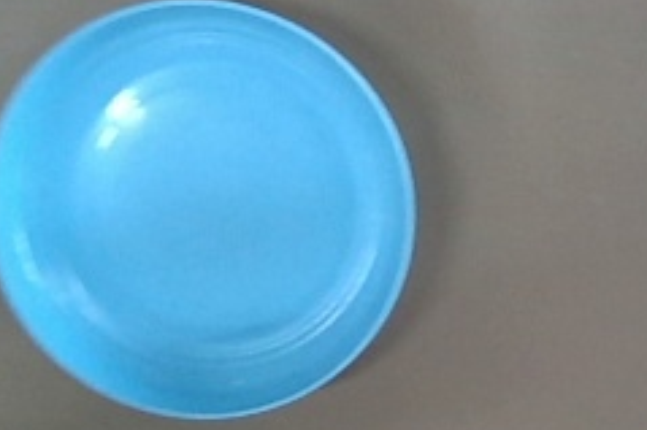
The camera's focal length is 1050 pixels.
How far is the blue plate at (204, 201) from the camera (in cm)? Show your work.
Physical span ≈ 19.8 cm
Edge pixels: (200, 1), (200, 417)
Apparent span = 417 - 1 = 416 px
Distance from the camera = focal length × physical span / apparent span = 1050 × 19.8 / 416 = 50.0 cm
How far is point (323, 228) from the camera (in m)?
0.50
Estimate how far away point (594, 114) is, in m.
0.50
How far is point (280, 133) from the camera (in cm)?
49.8
